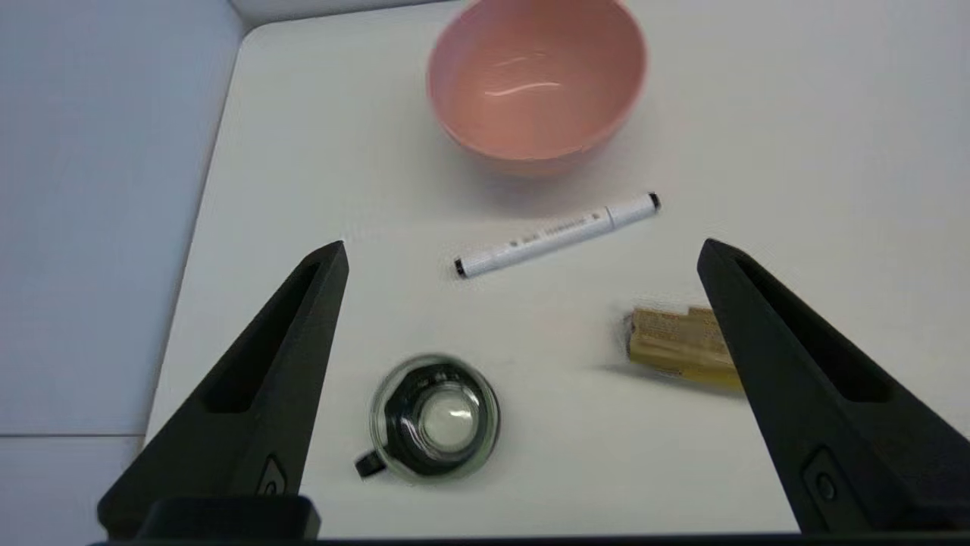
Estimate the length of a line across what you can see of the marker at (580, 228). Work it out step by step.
True span ~ 16.0 cm
Edges: (457, 272), (659, 201)
Apparent span = sqrt((659 - 457)**2 + (272 - 201)**2) = 214 px
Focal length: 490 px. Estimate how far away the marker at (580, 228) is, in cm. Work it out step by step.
Distance from the camera = focal length * true span / apparent span = 490 * 16.0 / 214 = 36.6 cm
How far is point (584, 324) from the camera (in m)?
0.347
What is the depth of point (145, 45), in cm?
39.0
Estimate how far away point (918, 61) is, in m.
0.369
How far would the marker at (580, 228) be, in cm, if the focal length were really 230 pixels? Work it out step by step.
Distance from the camera = focal length * true span / apparent span = 230 * 16.0 / 214 = 17.2 cm
